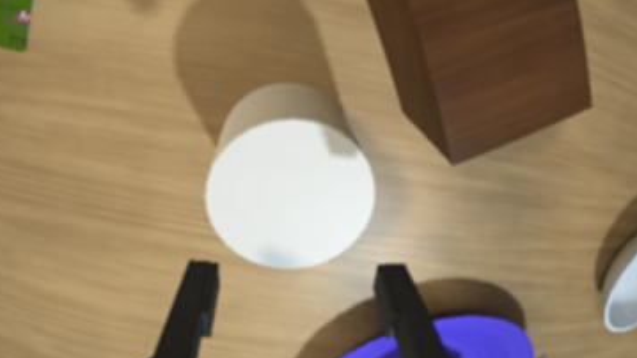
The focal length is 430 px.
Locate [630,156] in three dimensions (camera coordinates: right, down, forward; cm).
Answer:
(20.1, -1.0, 22.6)

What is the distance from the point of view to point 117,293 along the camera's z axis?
229mm

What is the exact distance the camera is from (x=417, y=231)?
22.8 cm

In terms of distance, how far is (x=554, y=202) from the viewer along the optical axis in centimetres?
23.2

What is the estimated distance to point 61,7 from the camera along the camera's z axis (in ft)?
0.519

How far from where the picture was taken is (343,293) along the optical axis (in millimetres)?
241

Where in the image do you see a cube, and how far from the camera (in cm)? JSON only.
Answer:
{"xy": [485, 45], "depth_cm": 12.5}

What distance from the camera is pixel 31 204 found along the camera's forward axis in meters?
0.199

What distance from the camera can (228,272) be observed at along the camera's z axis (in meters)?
0.227

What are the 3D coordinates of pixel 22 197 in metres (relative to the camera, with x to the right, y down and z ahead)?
(-0.162, 0.013, 0.196)

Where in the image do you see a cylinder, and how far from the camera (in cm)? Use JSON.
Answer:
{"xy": [288, 179], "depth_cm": 14.7}

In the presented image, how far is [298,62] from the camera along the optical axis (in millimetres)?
183
